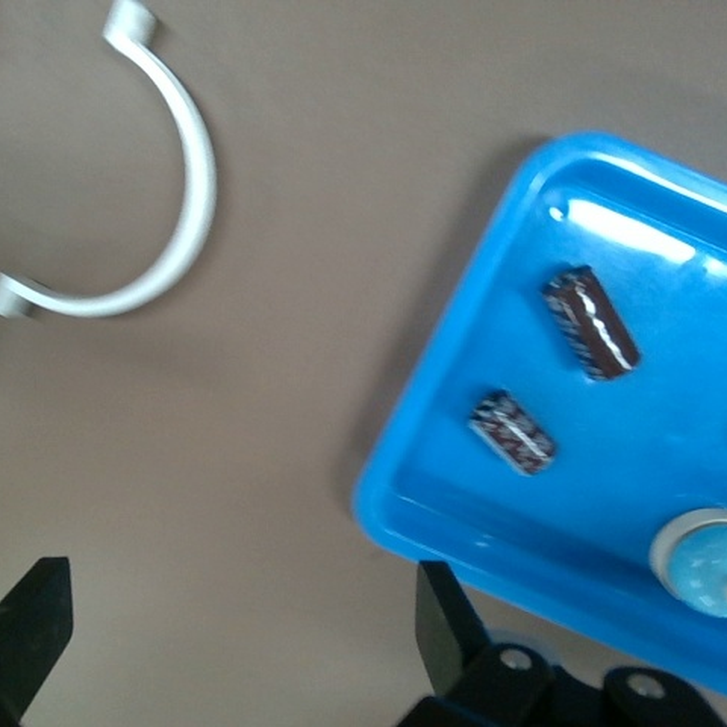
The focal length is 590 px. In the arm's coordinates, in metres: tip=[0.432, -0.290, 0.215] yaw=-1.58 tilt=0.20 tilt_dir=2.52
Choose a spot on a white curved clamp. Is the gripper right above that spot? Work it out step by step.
White curved clamp: at (129, 29)
Where the gripper would land: (304, 380)
Offset right in the image: about -0.090 m
Offset up in the image: about 0.200 m
Image right, in the arm's axes = (cos(yaw), sin(yaw)) = (cos(-1.58), sin(-1.58)) = (-0.009, -1.000)
Image up, in the arm's axes = (-sin(yaw), cos(yaw)) = (1.000, -0.009)
Move = offset right * image right + offset up * image up = -0.090 * (-0.009, -1.000) + 0.200 * (1.000, -0.009) = (0.201, 0.088) m
Goal = tip + move = (0.432, -0.290) + (0.201, 0.088) = (0.633, -0.202) m
Distance to move = sqrt(0.201^2 + 0.088^2) = 0.219 m
Lined up (within 0.02 m)? 0.219 >= 0.02, so no
